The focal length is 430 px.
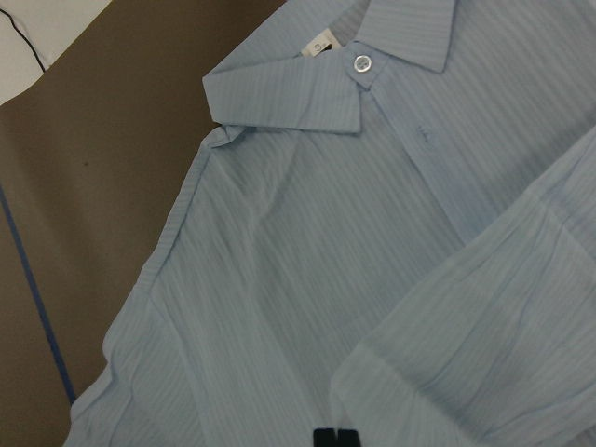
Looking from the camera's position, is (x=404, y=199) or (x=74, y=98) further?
(x=74, y=98)

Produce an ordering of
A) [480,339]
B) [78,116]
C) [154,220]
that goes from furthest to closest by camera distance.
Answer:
[78,116] > [154,220] > [480,339]

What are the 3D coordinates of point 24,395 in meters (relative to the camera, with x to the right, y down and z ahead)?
(-0.272, 0.171, 0.424)

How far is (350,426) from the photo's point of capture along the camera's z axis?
0.197 meters

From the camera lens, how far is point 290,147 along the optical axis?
1.038ft

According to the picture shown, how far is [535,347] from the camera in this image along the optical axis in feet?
0.722

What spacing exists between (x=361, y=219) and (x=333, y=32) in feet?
0.445

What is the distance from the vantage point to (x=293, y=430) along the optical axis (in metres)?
0.302

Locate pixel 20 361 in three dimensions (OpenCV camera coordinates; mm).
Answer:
(-278, 140, 428)

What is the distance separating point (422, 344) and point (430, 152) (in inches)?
4.80

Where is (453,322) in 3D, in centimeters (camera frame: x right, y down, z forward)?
(7.8, 5.1, 21.9)

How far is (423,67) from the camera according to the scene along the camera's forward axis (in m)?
0.280

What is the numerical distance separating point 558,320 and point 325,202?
155 mm

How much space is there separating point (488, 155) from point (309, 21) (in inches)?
6.30

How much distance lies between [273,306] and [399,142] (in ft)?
0.479

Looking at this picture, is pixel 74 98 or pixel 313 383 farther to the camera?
pixel 74 98

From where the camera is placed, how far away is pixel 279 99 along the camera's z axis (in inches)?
12.63

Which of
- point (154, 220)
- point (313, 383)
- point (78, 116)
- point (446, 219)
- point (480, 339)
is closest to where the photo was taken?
point (480, 339)

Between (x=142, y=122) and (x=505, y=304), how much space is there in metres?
0.316

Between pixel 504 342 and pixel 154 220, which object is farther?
pixel 154 220

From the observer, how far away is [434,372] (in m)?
0.215

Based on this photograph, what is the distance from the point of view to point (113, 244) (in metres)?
0.385

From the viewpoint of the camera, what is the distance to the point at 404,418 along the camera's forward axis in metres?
0.205
